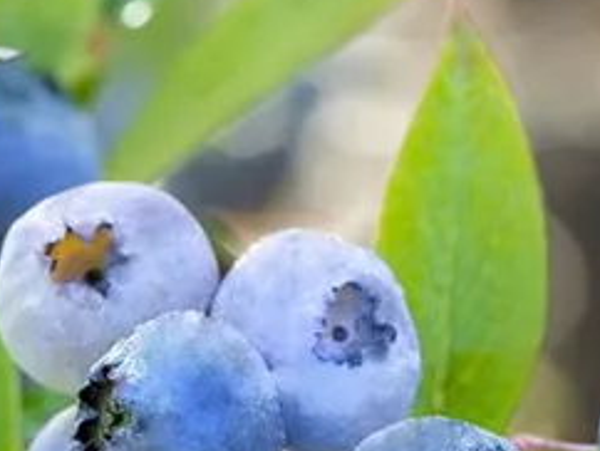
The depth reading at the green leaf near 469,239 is 21.2 centimetres.
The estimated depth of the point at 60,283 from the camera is 19.0 centimetres.
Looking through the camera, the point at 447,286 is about 21.3 centimetres away.
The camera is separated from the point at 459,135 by 21.3 centimetres.
